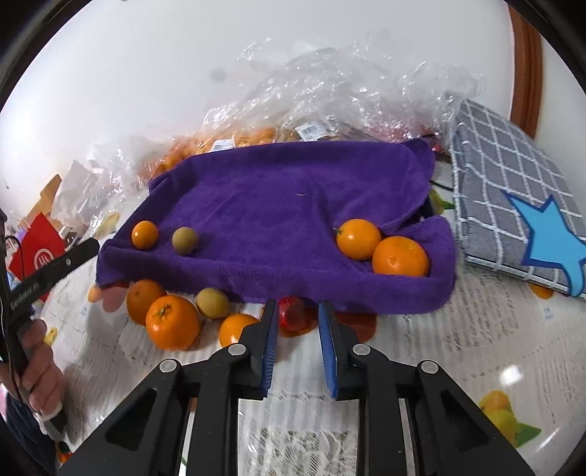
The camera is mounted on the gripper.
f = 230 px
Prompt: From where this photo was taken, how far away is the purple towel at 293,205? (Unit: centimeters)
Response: 23.4 centimeters

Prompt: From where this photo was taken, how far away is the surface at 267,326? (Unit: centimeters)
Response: 9.4 centimeters

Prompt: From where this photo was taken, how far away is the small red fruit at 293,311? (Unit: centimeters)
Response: 13.8 centimeters

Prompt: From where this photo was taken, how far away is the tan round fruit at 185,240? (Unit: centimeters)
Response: 19.9 centimeters

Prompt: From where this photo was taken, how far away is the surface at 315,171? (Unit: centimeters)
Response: 27.3 centimeters

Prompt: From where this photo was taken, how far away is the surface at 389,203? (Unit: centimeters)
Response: 21.3 centimeters

